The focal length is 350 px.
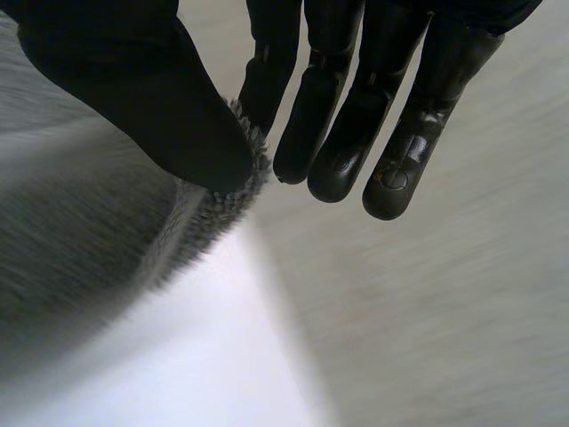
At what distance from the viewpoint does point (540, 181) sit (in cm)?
50.8

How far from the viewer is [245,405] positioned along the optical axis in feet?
1.43

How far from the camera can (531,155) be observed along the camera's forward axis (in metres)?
0.51

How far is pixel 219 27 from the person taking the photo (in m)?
0.71

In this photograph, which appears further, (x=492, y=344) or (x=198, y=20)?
(x=198, y=20)

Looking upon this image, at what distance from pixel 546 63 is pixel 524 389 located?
479 mm

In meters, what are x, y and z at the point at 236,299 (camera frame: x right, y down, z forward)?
(-0.070, 0.138, 0.546)

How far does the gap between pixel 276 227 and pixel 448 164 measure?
311mm

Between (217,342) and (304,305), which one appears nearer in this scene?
(217,342)

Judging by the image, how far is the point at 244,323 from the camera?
1.733 ft

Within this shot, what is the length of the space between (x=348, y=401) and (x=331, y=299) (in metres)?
0.18

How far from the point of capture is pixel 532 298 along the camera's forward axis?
1.673ft

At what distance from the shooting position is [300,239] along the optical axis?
0.64 m

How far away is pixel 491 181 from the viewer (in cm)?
53.1

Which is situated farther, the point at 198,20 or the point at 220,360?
the point at 198,20

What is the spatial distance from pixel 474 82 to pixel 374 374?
0.50 m

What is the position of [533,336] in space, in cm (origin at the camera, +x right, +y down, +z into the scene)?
(37.1, 18.5, 50.9)

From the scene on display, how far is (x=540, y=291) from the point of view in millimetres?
507

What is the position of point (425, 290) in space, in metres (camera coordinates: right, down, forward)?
(0.233, 0.129, 0.564)

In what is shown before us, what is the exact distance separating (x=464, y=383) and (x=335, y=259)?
0.905 ft

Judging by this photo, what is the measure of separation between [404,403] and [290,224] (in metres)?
0.35
